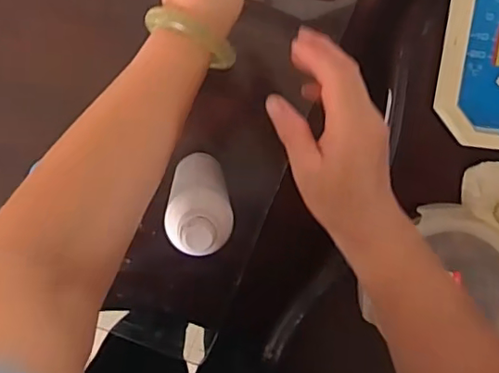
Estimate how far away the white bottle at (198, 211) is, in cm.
52.3
